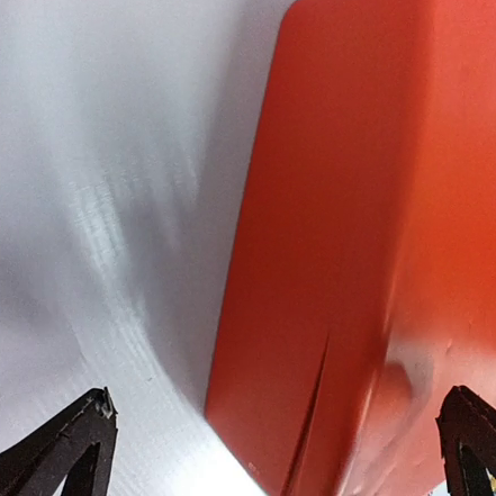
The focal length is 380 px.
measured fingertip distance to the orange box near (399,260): 5.3 centimeters
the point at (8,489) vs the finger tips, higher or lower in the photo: lower
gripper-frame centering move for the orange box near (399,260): right 2.7 centimeters, then up 4.5 centimeters
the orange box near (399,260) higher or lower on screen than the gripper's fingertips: higher
